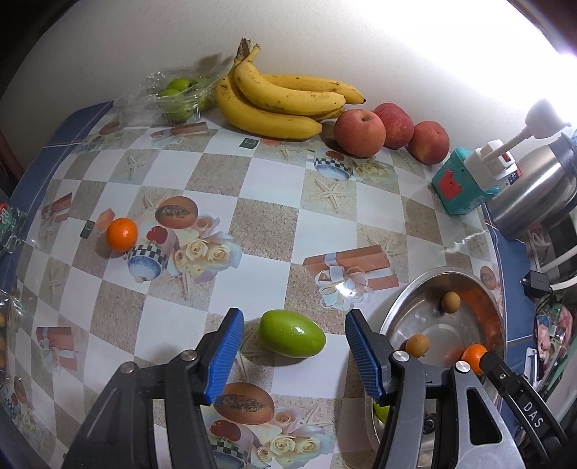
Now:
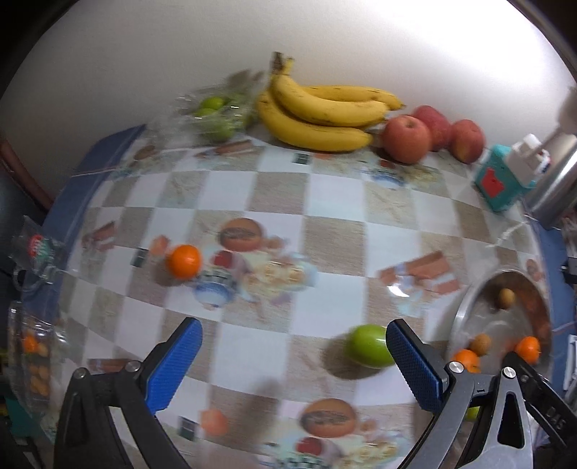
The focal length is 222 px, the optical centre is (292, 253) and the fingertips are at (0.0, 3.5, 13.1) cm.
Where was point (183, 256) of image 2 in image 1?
[121, 229]
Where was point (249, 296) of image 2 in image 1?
[176, 272]
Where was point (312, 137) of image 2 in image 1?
[263, 123]
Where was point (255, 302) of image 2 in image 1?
[180, 278]
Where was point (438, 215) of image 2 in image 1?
[382, 210]
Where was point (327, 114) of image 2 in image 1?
[281, 102]
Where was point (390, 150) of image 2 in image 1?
[341, 142]
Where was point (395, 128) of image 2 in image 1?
[348, 120]
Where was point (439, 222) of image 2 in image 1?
[382, 217]
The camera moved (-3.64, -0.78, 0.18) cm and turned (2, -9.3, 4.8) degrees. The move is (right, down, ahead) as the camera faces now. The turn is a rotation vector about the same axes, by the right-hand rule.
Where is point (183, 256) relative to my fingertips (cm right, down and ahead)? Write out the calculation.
In image 1: (121, 229)
Lens distortion: too large to triangulate
Estimated depth ≈ 18.9 cm
Right of the camera ≈ -10.1 cm
Down from the camera ≈ 0.3 cm
Offset = (right, down, depth) − fingertips = (-10.1, 0.3, 18.9) − (0.0, 3.5, 13.1) = (-10.1, -3.2, 5.8) cm
If I closed now, would that point be between the fingertips? no
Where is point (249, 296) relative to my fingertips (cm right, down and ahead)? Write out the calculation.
In image 1: (176, 272)
Lens distortion: too large to triangulate
Estimated depth ≈ 20.1 cm
Right of the camera = (x − centre x) × depth / focal length = (249 − 292) × 20.1 / 222 = -3.9 cm
Down from the camera = (y − centre y) × depth / focal length = (296 − 253) × 20.1 / 222 = 3.9 cm
Offset = (right, down, depth) − fingertips = (-3.9, 3.9, 20.1) − (0.0, 3.5, 13.1) = (-3.9, 0.4, 7.0) cm
If I closed now, would that point be between the fingertips? no
